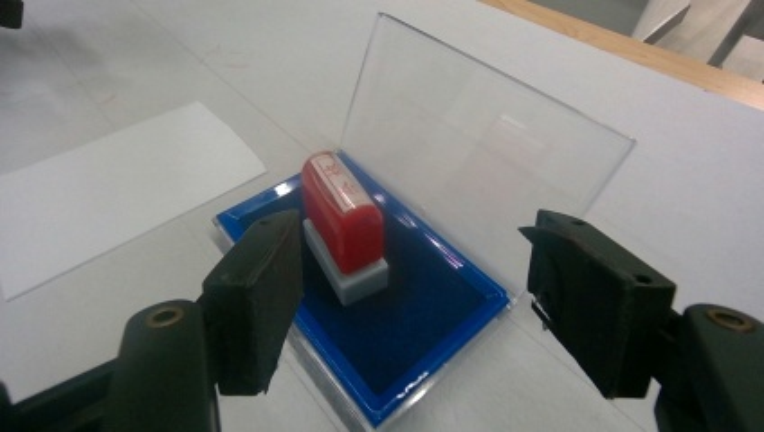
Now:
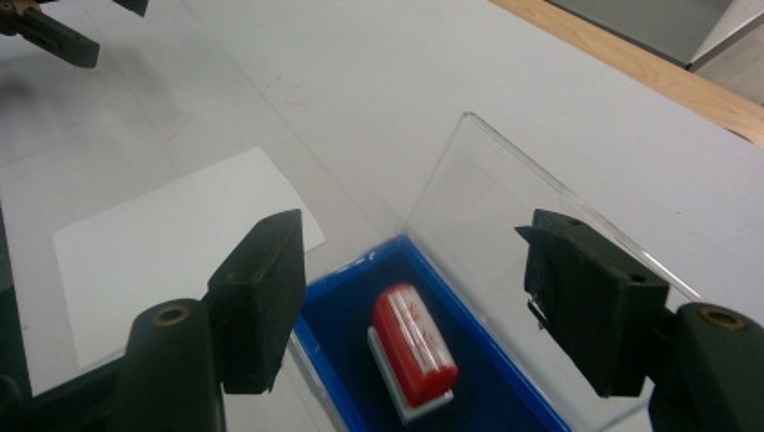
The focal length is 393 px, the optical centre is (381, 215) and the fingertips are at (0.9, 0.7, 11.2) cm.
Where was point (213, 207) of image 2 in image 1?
[152, 153]
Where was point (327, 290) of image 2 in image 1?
[263, 204]
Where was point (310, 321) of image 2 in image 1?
[242, 220]
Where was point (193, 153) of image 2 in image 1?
[131, 111]
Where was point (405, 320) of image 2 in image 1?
[326, 175]
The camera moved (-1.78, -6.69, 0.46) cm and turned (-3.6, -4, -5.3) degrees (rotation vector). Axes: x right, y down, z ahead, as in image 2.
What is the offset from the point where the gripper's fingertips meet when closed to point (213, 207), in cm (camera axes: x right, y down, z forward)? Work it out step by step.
Same point in image 1: (152, 153)
Lens distortion: small
Without the rotation = (152, 153) rotated by (3.6, 4, 5.3) degrees = (192, 111)
Disparity in y = 111 - 207 = -96 px
Pixels from centre = 111 - 215 = -104 px
Depth = (focal length * move down - pixels from centre * move ahead) / disparity = (393 * (-6.69) - (-104) * 0.46) / (-96) = (-2629.17 - (-47.84)) / (-96) = -2581.33 / (-96) = 26.9 cm
Right of the camera = (x - centre x) * depth / focal length = (213 - 381) * 26.9 / 393 = -11.5 cm
Down from the camera = (y - centre y) * depth / focal length = (207 - 215) * 26.9 / 393 = -0.5 cm
Offset = (right, down, depth) - fingertips = (-11.5, -0.5, 26.9) - (0.9, 0.7, 11.2) = (-12.4, -1.2, 15.7) cm
Would closing now pinch that exact spot? no
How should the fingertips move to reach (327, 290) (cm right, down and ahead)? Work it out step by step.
Same point in image 1: (263, 204)
Lens distortion: small
Without the rotation = (263, 204) rotated by (3.6, 4, 5.3) degrees = (294, 170)
Disparity in y = 170 - 290 = -120 px
Pixels from centre = 170 - 215 = -45 px
Depth = (focal length * move down - pixels from centre * move ahead) / disparity = (393 * (-6.69) - (-45) * 0.46) / (-120) = (-2629.17 - (-20.7)) / (-120) = -2608.47 / (-120) = 21.7 cm
Right of the camera = (x - centre x) * depth / focal length = (327 - 381) * 21.7 / 393 = -3.0 cm
Down from the camera = (y - centre y) * depth / focal length = (290 - 215) * 21.7 / 393 = 4.1 cm
Offset = (right, down, depth) - fingertips = (-3.0, 4.1, 21.7) - (0.9, 0.7, 11.2) = (-3.9, 3.4, 10.5) cm
Would closing now pinch that exact spot? no
